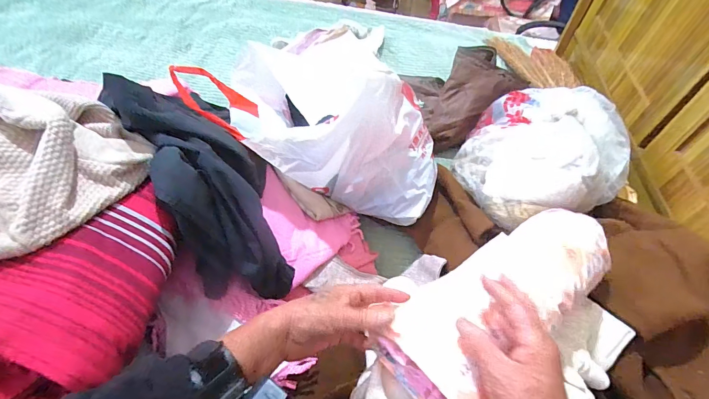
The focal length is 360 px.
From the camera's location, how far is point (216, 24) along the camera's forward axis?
106.4 centimetres

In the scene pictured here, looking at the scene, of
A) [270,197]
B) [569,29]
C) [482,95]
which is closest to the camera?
[270,197]

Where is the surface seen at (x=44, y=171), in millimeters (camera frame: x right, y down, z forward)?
(-305, -27, 353)

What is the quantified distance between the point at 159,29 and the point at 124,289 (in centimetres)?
95.3

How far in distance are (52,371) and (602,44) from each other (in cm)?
124.3

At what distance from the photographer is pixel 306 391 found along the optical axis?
0.48 meters

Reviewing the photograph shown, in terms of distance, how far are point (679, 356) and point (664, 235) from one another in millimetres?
167

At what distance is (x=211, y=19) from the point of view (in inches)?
42.36

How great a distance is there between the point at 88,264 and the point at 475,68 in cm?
71.0

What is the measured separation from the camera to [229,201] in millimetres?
426

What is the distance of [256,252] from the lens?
1.462 ft

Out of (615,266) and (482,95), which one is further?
(482,95)

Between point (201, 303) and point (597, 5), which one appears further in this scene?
point (597, 5)

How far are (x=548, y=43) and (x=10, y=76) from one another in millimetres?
1346

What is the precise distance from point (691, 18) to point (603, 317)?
639 mm

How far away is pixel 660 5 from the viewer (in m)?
0.79

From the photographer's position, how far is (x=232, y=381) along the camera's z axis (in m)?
0.30

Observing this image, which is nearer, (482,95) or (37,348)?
(37,348)

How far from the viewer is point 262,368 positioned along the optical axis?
1.045ft

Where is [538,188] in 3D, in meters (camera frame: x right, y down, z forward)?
(0.288, -0.017, 0.563)

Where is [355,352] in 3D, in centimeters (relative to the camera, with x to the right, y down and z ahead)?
(0.1, 21.8, 51.2)

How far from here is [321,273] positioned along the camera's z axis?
551mm

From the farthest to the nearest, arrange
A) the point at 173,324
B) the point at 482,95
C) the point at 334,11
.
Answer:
1. the point at 334,11
2. the point at 482,95
3. the point at 173,324
